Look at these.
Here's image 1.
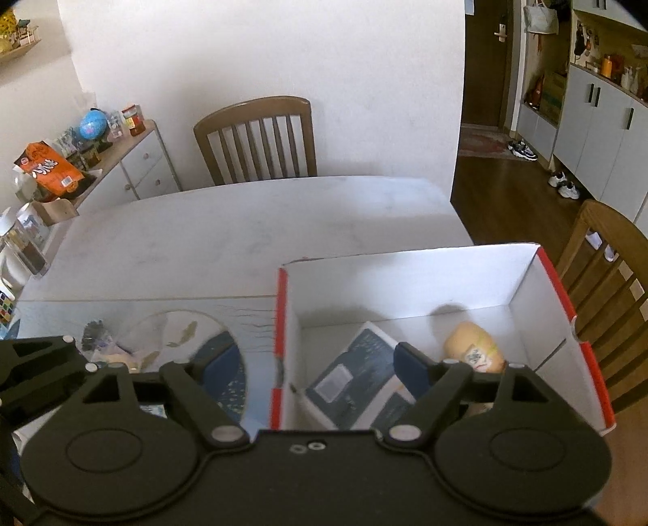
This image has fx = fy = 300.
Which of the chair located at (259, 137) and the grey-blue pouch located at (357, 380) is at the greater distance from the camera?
the chair

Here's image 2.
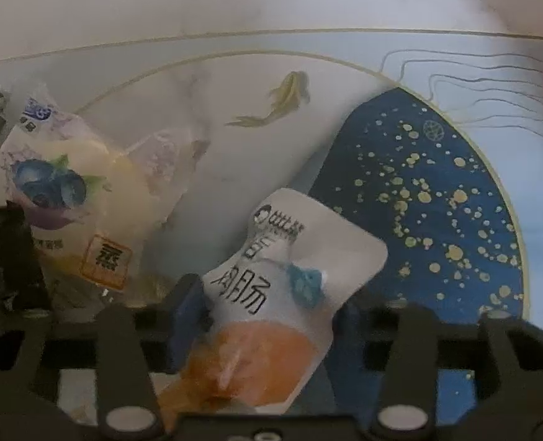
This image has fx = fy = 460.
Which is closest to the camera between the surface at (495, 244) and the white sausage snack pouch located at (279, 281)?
the white sausage snack pouch located at (279, 281)

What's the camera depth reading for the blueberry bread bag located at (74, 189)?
6.2 in

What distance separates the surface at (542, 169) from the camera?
7.8 in

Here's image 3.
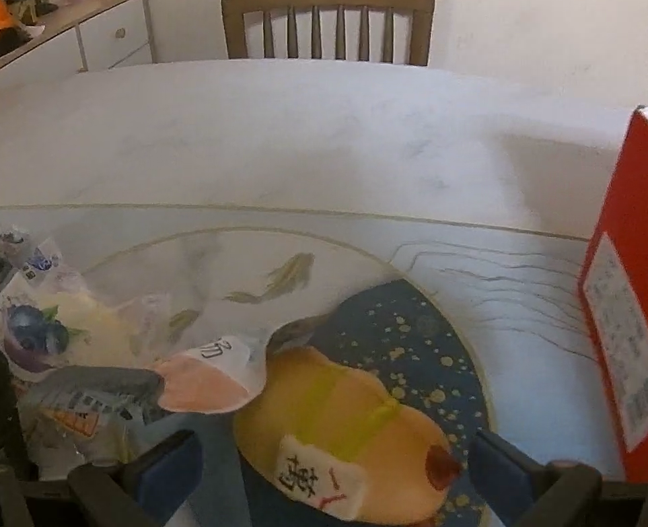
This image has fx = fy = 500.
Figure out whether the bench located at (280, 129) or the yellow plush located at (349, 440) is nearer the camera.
the yellow plush

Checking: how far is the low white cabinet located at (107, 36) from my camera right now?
37.8 in

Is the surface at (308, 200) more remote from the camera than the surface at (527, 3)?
no

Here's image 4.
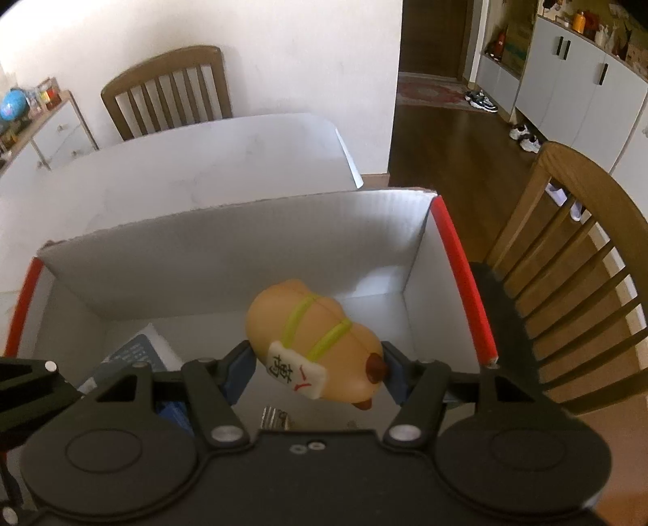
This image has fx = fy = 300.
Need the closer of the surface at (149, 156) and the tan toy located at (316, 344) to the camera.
the tan toy located at (316, 344)

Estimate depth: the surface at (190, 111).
36.6 in

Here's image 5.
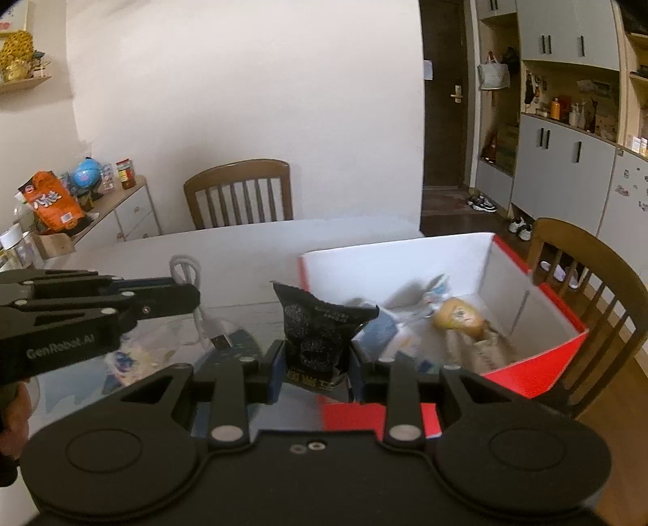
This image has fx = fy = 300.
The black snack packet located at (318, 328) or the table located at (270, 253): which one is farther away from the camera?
the table

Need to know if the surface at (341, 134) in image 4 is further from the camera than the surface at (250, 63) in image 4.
yes

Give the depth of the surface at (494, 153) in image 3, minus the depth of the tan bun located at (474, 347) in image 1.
4.1 in

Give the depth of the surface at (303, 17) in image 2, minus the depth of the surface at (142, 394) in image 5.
8.1 in

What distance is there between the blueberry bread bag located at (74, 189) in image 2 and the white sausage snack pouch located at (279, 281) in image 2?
3.2 in

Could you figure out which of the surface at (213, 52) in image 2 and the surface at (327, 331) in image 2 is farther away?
the surface at (213, 52) in image 2

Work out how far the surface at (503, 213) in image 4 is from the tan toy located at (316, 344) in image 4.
61.9 in

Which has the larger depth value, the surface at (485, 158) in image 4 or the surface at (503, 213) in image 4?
the surface at (485, 158) in image 4

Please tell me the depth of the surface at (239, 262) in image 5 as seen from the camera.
22.5 in

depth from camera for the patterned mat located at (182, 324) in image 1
15.3 in

